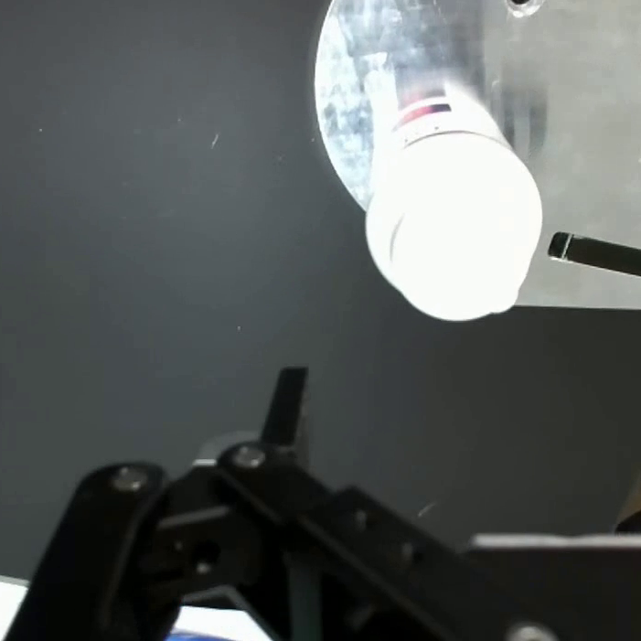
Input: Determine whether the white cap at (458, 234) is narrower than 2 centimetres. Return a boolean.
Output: false
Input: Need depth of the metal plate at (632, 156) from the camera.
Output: ~0.273 metres
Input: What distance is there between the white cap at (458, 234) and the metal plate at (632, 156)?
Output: ~0.124 metres
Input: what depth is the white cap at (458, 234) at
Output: ~0.189 metres
